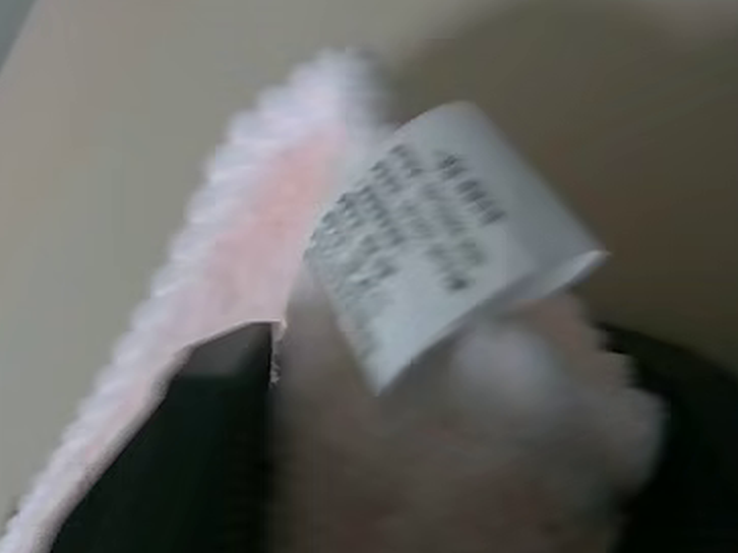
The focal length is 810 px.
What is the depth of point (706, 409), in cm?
6.9
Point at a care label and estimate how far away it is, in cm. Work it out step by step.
Position in the image: (454, 236)
Opposite edges: (326, 295), (537, 177)
Apparent span = sqrt((537 - 326)**2 + (295 - 177)**2) = 242 px
Real span ~ 2.4 cm
Depth = focal length * real span / apparent span = 810 * 2.4 / 242 = 8.0 cm
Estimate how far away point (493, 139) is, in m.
0.08
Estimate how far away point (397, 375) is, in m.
0.07
